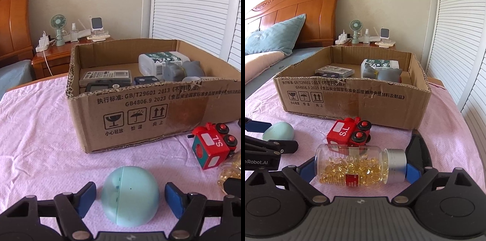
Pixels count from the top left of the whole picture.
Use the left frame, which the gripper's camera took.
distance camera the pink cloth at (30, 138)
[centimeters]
20.8 cm
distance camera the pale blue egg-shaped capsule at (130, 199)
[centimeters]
12.5 cm
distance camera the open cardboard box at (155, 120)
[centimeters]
18.2 cm
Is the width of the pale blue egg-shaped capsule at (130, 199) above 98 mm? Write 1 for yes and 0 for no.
0
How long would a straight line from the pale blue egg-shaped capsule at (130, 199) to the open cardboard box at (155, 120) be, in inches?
3.7 in
